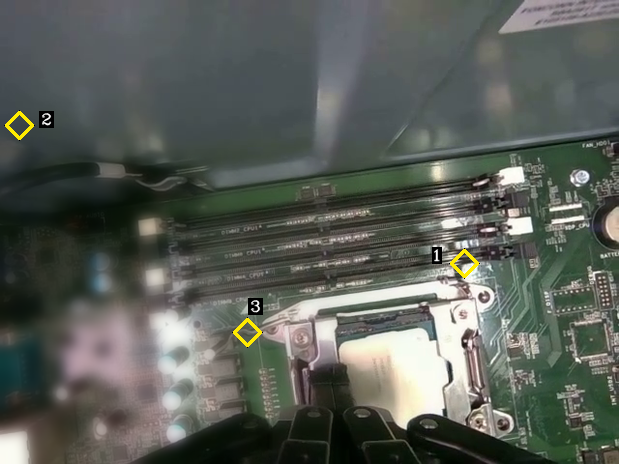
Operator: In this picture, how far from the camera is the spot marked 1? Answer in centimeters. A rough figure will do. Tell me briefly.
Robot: Maybe 17 cm.
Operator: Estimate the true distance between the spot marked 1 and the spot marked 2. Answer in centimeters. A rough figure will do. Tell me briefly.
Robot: Close to 16 cm.
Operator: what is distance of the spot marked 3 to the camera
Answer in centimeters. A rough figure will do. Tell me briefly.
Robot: 17 cm, roughly.
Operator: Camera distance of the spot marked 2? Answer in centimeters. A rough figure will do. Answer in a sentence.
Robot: I'd say 9 cm.
